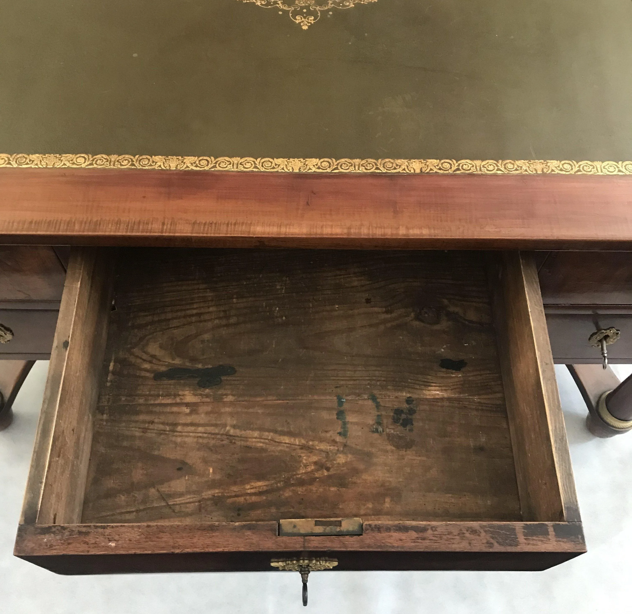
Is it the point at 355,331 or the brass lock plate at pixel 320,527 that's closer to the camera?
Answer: The brass lock plate at pixel 320,527.
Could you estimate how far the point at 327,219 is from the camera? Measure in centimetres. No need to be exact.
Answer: 82 centimetres.
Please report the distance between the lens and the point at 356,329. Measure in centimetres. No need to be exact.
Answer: 97 centimetres.
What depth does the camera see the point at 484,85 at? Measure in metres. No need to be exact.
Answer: 0.90 metres.
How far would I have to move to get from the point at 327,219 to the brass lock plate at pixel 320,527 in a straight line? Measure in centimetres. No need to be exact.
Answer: 29 centimetres.
